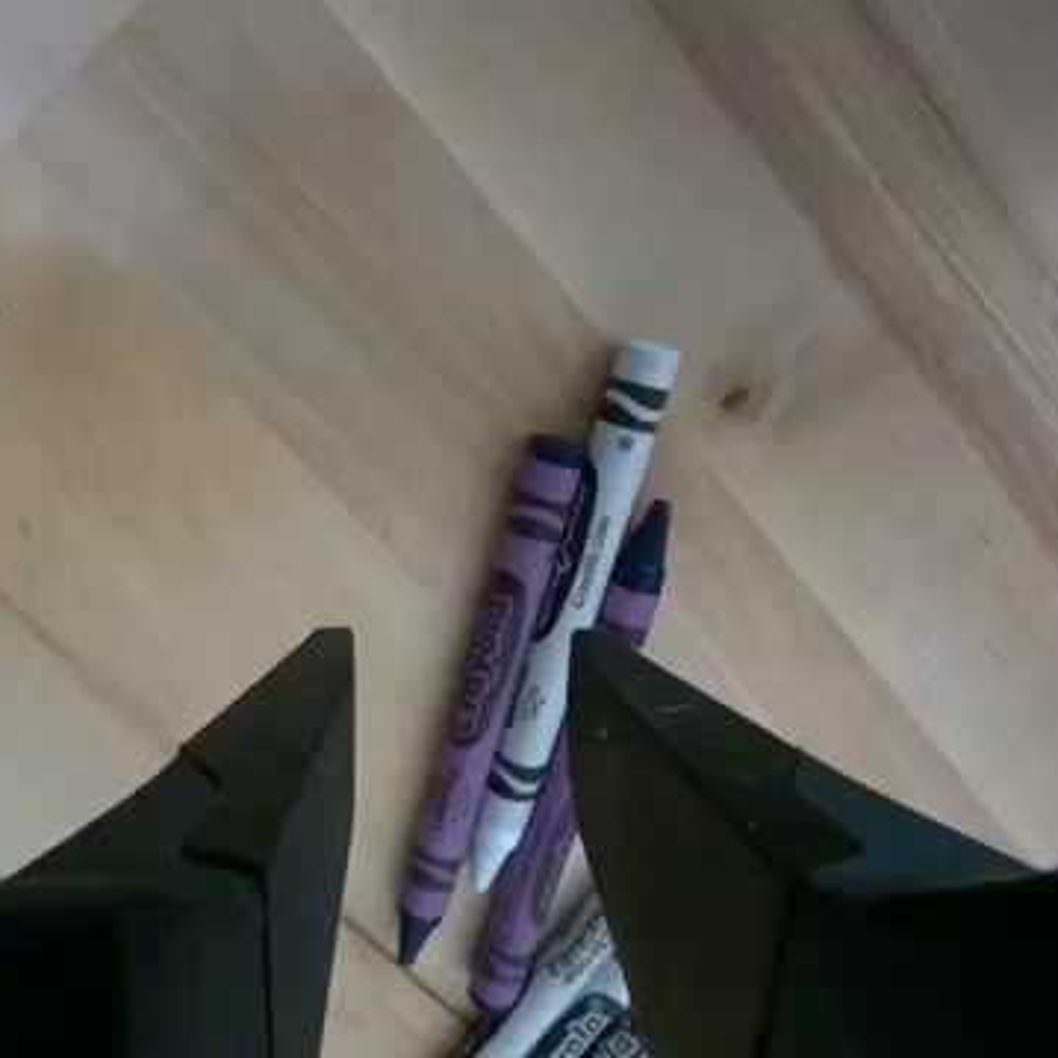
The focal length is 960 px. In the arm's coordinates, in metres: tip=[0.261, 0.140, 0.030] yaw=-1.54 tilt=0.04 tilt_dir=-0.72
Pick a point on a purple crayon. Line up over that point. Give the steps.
Purple crayon: at (543, 540)
Spot straight below the gripper: (450, 564)
Offset right in the picture ~ 0.013 m
Offset up in the picture ~ 0.007 m
Picture right, in the arm's axes = (cos(yaw), sin(yaw)) = (cos(-1.54), sin(-1.54)) = (0.031, -1.000)
Picture up, in the arm's axes = (-sin(yaw), cos(yaw)) = (1.000, 0.031)
Move = offset right * picture right + offset up * picture up = 0.013 * (0.031, -1.000) + 0.007 * (1.000, 0.031) = (0.007, -0.013) m
Target = tip + move = (0.261, 0.140) + (0.007, -0.013) = (0.268, 0.127) m
Length of the move = sqrt(0.007**2 + (-0.013)**2) = 0.015 m
Lined up before moving (within 0.02 m)? 0.015 < 0.02, so yes
